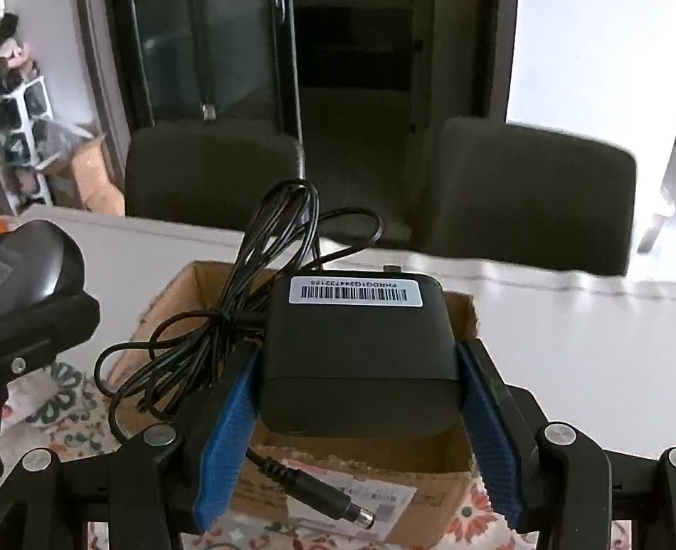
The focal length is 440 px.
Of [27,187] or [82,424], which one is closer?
[82,424]

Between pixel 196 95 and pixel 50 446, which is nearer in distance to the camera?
pixel 50 446

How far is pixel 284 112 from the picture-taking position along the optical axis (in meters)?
1.49

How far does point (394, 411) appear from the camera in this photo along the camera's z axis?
10.9cm

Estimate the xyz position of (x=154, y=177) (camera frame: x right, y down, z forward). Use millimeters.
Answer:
(-327, -166, 716)

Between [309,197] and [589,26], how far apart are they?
1.27 meters

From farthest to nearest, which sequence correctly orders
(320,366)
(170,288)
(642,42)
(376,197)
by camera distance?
(376,197) > (642,42) > (170,288) > (320,366)

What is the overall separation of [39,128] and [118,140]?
0.39 meters

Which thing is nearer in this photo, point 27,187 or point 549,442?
point 549,442

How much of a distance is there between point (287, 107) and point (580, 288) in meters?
1.24

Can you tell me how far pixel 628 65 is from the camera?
986 mm

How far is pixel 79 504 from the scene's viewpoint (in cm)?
6.7

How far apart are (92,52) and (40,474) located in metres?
1.83

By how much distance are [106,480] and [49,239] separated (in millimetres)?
96

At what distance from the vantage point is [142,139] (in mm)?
708

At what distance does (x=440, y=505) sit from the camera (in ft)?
0.74

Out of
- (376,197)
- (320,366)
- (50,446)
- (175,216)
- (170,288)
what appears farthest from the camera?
(376,197)

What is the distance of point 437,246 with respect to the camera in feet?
2.46

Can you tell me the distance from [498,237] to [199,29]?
4.311 feet

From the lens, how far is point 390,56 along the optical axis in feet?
9.24

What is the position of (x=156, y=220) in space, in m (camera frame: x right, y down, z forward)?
(-0.327, -0.092, 0.736)

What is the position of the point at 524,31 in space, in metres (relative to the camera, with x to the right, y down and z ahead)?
(0.524, -0.679, 1.021)

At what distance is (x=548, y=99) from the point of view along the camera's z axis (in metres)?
1.14
